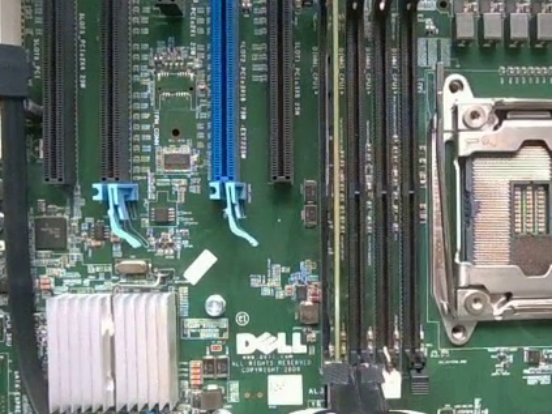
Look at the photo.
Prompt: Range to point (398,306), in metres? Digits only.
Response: 0.191

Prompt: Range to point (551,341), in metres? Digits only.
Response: 0.190

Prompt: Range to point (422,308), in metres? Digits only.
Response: 0.192

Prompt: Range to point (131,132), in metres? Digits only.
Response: 0.200

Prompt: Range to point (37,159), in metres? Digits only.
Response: 0.202

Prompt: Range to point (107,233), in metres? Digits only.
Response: 0.200

